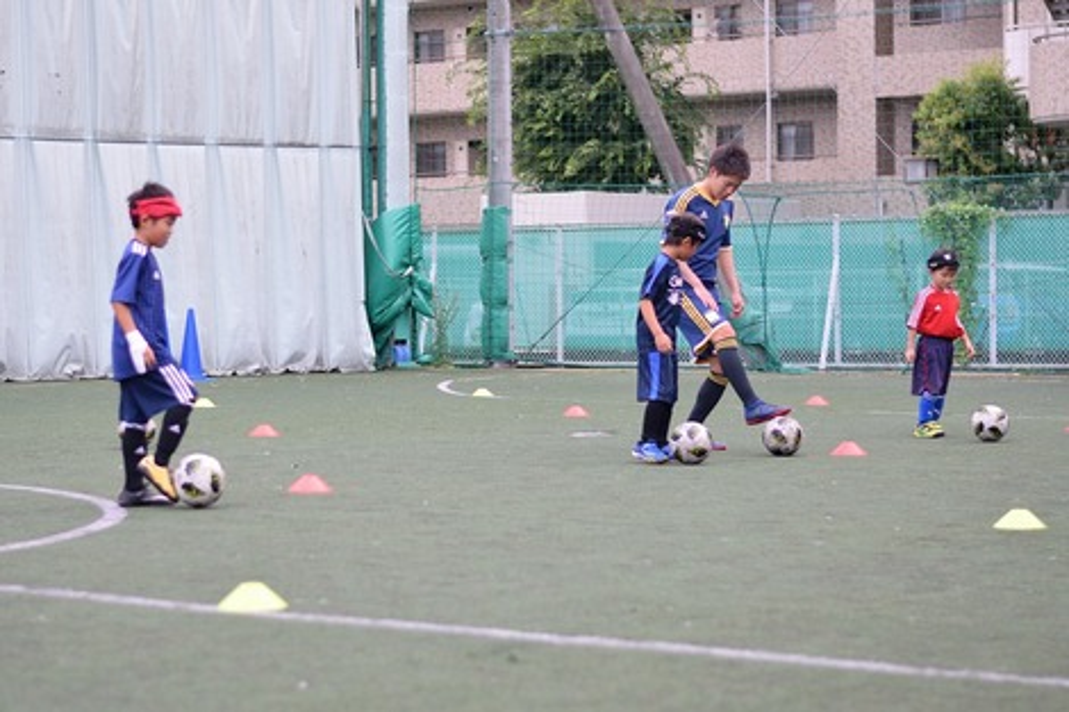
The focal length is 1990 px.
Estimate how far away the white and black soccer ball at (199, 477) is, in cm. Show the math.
Opposite edges: (199, 452), (199, 507)
Physical size ≈ 29.3 cm
Size in pixels = 507 - 452 = 55 px
Depth = focal length × physical size / size in pixels = 1990 × 29.3 / 55 = 1060.1 cm
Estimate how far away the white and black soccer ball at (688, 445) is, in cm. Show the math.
Opposite edges: (669, 442), (713, 442)
Physical size ≈ 28.8 cm
Size in pixels = 713 - 669 = 44 px
Depth = focal length × physical size / size in pixels = 1990 × 28.8 / 44 = 1302.5 cm
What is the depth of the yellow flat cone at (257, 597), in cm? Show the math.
Opposite edges: (217, 604), (288, 604)
Physical size ≈ 26.1 cm
Size in pixels = 288 - 217 = 71 px
Depth = focal length × physical size / size in pixels = 1990 × 26.1 / 71 = 731.5 cm
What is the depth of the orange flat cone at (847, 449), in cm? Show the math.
Opposite edges: (831, 451), (867, 452)
Physical size ≈ 24.8 cm
Size in pixels = √((867 - 831)² + (452 - 451)²) = 36 px
Depth = focal length × physical size / size in pixels = 1990 × 24.8 / 36 = 1370.9 cm
